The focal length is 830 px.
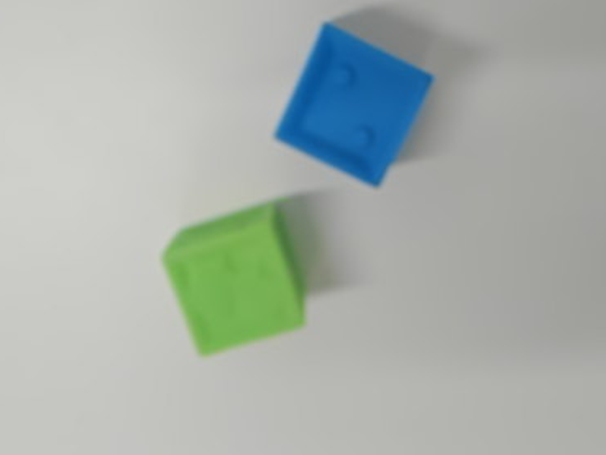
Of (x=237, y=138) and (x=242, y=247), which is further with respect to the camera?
(x=237, y=138)

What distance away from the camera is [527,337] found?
44.8 centimetres

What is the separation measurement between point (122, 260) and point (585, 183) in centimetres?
24.5

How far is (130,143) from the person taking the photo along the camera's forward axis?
16.95 inches

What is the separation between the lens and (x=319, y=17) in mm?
415

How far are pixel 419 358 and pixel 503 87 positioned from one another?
149mm

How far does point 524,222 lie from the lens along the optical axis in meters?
0.434

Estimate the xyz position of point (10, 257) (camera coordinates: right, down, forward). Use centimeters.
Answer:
(-15.5, 1.6, 44.5)

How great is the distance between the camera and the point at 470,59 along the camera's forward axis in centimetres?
41.8

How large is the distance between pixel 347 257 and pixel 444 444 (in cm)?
12.3

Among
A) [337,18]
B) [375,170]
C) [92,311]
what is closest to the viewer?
[375,170]

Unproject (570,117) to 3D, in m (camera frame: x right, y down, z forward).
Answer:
(0.134, -0.055, 0.423)

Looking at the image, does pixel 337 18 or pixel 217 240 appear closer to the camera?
pixel 217 240

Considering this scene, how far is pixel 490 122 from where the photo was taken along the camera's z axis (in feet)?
1.391

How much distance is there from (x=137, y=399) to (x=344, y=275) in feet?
0.447

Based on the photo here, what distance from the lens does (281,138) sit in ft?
1.245

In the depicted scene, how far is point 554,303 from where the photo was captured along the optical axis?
443 millimetres

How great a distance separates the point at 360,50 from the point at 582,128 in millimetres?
130

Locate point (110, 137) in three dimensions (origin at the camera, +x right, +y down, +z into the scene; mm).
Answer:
(-98, -46, 430)

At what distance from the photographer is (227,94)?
42.4cm

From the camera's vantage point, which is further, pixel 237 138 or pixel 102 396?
pixel 102 396

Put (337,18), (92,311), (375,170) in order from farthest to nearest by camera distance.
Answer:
(92,311) → (337,18) → (375,170)

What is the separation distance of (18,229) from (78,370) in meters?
0.084
